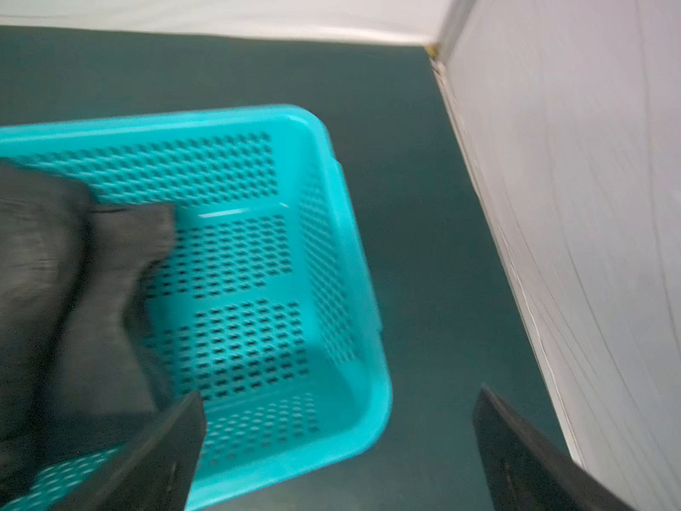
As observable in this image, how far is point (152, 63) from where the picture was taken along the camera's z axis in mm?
416

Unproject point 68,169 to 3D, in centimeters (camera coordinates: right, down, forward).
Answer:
(-24.3, -7.2, 24.3)

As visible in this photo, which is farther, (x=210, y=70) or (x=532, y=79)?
(x=210, y=70)

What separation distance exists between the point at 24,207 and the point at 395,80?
0.495 m

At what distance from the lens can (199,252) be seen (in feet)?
1.052

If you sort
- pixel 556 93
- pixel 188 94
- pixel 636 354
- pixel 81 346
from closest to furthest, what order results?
1. pixel 81 346
2. pixel 636 354
3. pixel 556 93
4. pixel 188 94

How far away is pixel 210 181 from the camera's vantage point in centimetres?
30.1

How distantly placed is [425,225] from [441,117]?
197 mm

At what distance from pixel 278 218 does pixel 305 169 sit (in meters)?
0.082

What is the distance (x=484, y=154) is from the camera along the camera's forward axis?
438 mm

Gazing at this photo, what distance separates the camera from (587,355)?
32.1cm

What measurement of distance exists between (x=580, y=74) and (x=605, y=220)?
148 mm

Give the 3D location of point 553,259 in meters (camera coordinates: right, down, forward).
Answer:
(0.252, 0.004, 0.353)

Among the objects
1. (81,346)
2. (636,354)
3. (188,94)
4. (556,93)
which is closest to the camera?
(81,346)

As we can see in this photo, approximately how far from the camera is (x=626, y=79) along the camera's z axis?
0.277 metres

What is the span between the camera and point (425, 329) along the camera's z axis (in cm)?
33.4

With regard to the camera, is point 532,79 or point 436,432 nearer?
point 436,432

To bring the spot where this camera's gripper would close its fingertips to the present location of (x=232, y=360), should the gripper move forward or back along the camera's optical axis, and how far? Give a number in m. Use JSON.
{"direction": "forward", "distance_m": 0.191}

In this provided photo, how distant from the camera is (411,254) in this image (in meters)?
0.366

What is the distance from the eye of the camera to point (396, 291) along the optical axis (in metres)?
0.343

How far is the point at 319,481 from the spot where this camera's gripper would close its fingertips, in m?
0.226

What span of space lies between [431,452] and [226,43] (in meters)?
0.598

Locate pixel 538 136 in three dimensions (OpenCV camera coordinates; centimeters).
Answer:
(23.9, -13.5, 35.7)

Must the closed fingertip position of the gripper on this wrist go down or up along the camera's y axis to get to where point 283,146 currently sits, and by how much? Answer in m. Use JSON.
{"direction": "up", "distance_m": 0.152}

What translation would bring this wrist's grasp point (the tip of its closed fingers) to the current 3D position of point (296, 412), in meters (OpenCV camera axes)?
(-0.033, 0.072, 0.142)

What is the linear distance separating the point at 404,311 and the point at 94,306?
0.992ft

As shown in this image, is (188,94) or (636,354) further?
(188,94)
